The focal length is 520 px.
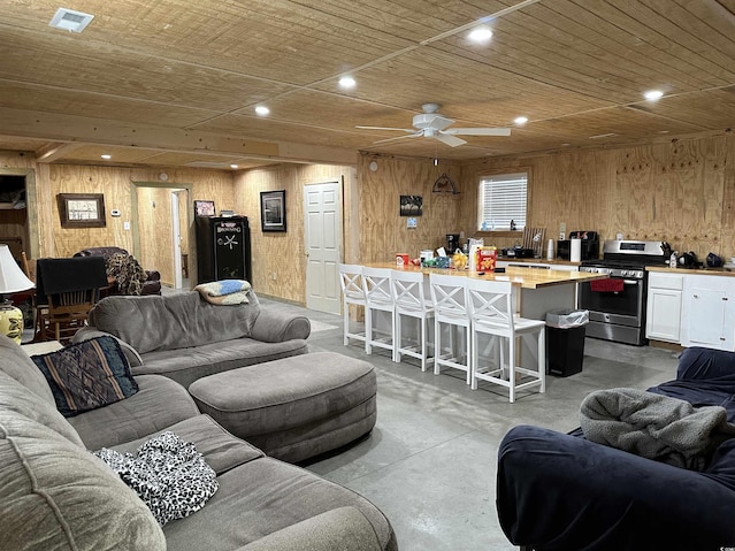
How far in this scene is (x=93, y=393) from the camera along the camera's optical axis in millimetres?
2715

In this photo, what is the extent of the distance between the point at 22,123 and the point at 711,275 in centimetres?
663

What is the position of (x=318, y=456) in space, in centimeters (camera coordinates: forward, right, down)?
(309, -29, 107)

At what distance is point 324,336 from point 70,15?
4523 millimetres

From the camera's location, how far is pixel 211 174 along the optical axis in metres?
9.84

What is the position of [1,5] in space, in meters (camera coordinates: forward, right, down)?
(2.27, -1.60, -1.18)

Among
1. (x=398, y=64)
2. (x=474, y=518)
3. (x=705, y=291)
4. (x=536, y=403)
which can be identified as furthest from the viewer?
(x=705, y=291)

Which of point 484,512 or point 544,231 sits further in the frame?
point 544,231

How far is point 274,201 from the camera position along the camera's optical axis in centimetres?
900

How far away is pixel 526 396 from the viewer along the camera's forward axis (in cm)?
421

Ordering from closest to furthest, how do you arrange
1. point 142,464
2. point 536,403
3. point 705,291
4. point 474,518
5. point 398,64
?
point 142,464 < point 474,518 < point 398,64 < point 536,403 < point 705,291

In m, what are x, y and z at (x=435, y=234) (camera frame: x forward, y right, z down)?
(8.01, 1.05, -0.64)

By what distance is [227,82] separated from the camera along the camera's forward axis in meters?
3.53

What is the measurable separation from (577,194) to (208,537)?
6.45 metres

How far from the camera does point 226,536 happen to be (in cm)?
158

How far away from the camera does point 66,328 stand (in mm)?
6055

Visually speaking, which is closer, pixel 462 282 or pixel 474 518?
pixel 474 518

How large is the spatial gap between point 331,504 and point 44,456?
965 mm

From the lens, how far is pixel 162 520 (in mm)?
1628

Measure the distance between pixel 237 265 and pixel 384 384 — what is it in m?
5.62

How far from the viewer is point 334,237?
25.4ft

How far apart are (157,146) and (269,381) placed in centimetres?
341

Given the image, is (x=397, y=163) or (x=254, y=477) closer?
(x=254, y=477)
